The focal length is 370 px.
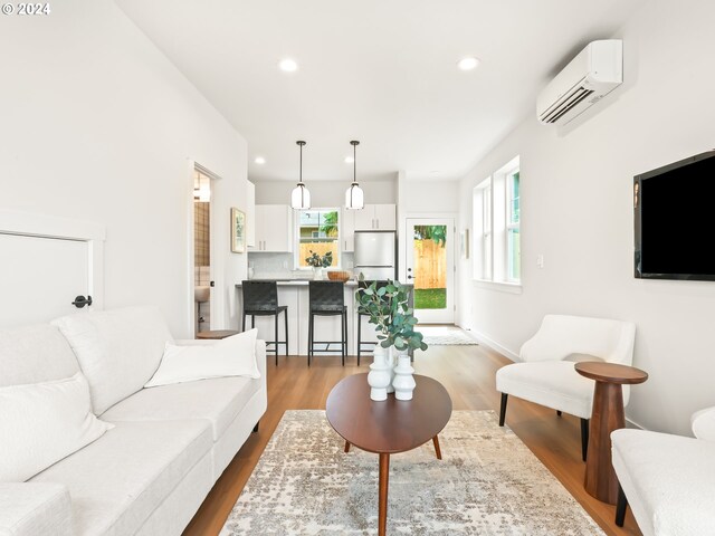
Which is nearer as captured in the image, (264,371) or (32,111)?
(32,111)

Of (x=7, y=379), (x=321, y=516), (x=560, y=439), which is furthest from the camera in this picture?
(x=560, y=439)

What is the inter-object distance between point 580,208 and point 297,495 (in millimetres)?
2818

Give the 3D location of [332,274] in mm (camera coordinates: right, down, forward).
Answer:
(-310, 76, 4609)

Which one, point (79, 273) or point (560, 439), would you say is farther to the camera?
point (560, 439)

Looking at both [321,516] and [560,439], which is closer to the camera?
[321,516]

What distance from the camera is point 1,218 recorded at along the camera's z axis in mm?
1544

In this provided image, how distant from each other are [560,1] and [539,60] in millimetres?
665

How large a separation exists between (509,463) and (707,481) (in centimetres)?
106

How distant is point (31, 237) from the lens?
5.62ft

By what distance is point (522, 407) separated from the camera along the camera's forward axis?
9.56 feet

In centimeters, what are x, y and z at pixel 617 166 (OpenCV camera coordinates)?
(174, -68, 249)

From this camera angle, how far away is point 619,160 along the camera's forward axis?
8.10 feet

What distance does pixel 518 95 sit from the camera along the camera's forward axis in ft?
11.3

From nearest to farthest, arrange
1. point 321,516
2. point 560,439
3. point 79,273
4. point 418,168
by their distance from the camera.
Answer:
point 321,516
point 79,273
point 560,439
point 418,168

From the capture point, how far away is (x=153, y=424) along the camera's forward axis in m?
1.52

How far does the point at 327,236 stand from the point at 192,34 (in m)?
4.39

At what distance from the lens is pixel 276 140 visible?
466cm

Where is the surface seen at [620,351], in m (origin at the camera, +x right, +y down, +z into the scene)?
(1.63, 0.51, 2.31)

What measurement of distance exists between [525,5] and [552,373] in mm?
2243

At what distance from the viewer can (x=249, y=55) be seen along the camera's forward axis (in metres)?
2.76

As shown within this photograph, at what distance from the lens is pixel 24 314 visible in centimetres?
169

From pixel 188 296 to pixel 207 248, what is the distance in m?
2.40
